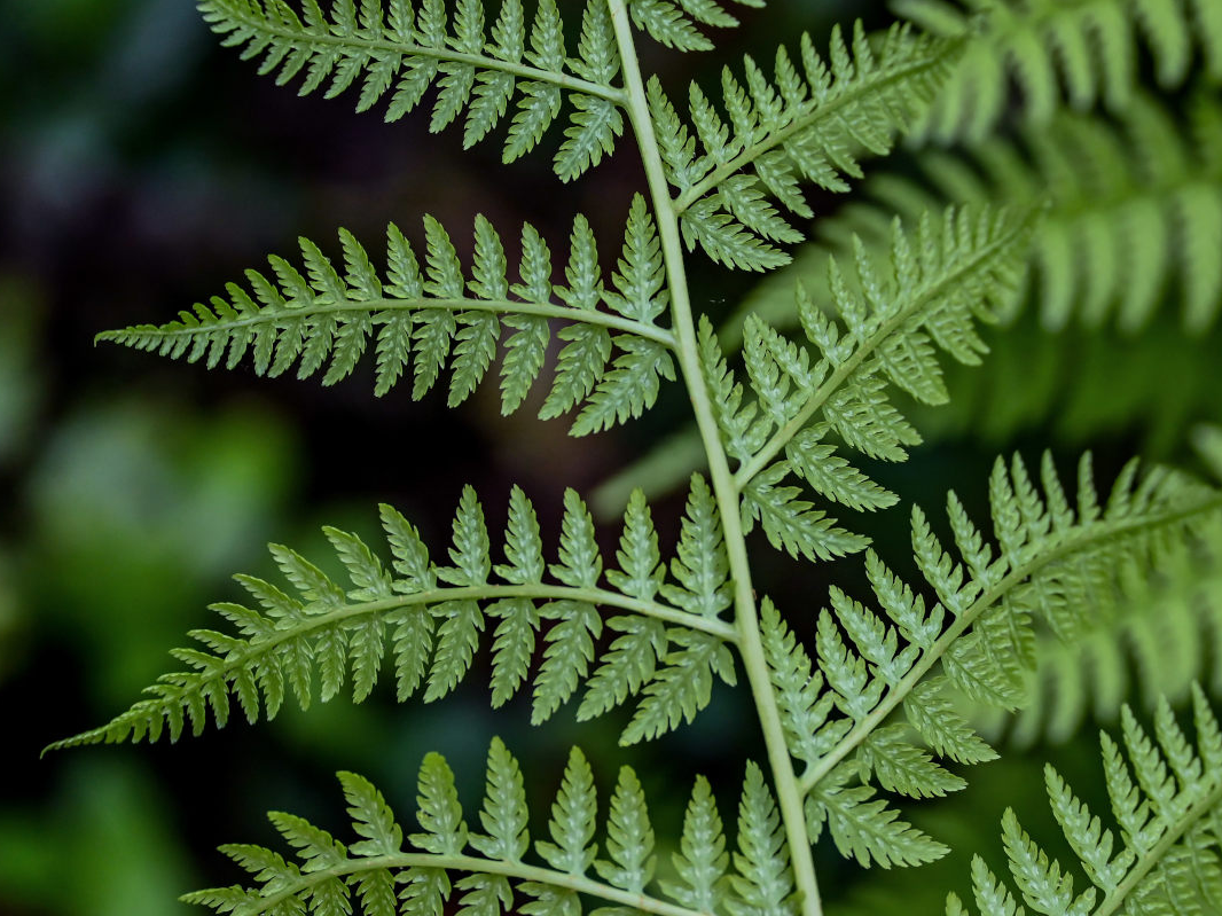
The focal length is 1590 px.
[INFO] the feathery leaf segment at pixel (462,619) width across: 3.3 centimeters
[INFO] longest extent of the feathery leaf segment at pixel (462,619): 10.5 centimeters
